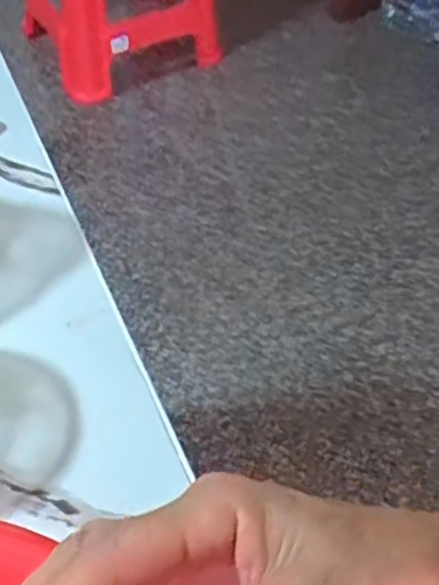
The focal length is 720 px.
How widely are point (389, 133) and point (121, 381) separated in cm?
112.8

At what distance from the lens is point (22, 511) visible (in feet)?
1.087

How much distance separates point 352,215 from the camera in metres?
1.321

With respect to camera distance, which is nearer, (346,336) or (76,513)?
(76,513)

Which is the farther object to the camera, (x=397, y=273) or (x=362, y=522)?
(x=397, y=273)

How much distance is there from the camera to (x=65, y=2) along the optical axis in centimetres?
144.1

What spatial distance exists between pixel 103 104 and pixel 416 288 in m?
0.760

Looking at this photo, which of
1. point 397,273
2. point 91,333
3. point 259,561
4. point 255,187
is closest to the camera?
point 259,561

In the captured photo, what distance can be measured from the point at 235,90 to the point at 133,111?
21.5 cm

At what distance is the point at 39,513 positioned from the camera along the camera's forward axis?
1.089 feet

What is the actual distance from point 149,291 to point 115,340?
0.861 m

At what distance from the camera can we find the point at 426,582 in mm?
203

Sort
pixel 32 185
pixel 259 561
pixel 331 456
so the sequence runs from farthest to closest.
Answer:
pixel 331 456 → pixel 32 185 → pixel 259 561

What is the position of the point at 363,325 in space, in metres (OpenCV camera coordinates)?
(0.234, 0.058, 1.188)

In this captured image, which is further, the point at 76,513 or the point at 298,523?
the point at 76,513

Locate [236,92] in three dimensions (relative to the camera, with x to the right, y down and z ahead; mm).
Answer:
(31, -388, 1493)

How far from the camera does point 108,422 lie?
14.58 inches

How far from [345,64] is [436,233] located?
417 millimetres

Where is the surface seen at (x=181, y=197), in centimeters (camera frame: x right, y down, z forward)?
(-7.3, -16.9, 134.8)

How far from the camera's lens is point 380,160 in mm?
1384

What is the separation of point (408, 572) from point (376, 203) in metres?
1.168

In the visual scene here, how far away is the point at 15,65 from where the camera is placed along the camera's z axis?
1.667 meters

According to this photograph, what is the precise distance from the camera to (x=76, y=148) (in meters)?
1.489
